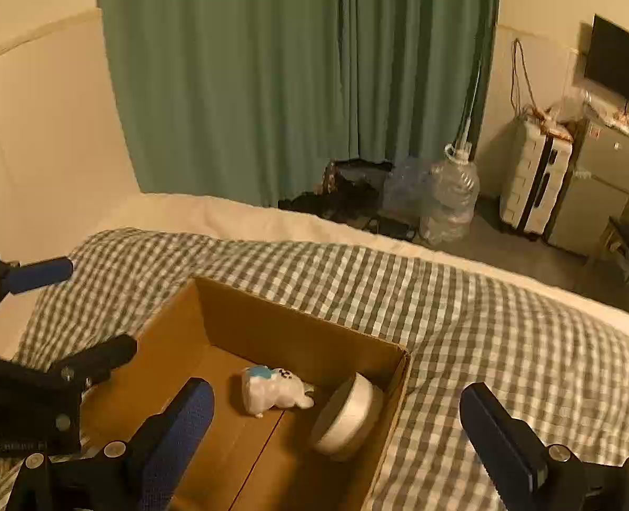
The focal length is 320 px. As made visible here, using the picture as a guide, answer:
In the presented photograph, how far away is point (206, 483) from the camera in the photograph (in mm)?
236

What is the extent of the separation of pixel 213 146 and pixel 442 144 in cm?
146.5

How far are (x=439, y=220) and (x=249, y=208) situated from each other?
107.7 cm

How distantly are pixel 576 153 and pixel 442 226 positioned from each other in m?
0.835

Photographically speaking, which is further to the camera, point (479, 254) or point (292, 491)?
point (479, 254)

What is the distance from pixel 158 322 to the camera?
264mm

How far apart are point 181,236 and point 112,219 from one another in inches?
14.04

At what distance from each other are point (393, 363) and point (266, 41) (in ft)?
4.487

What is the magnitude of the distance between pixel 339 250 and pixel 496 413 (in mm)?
388

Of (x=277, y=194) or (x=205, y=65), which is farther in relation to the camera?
(x=277, y=194)

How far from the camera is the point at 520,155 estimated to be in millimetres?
1299

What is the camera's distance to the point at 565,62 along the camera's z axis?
1144 millimetres

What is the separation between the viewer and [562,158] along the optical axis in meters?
1.165

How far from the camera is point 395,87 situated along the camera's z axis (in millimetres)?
1816

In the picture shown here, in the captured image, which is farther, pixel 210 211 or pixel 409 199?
pixel 409 199

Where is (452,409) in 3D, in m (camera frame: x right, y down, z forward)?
(0.126, 0.140, 0.254)

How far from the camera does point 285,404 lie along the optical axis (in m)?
0.291

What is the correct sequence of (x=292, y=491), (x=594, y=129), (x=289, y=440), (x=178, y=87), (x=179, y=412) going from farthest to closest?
(x=594, y=129), (x=178, y=87), (x=289, y=440), (x=292, y=491), (x=179, y=412)

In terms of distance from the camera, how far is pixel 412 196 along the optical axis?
1.635 m

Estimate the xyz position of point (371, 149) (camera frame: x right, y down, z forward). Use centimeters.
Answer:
(38.3, -73.6, 213.7)

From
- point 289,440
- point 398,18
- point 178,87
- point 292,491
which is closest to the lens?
point 292,491

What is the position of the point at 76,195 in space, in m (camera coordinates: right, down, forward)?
(-0.565, -0.158, 0.609)

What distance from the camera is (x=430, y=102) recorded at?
1.749 metres
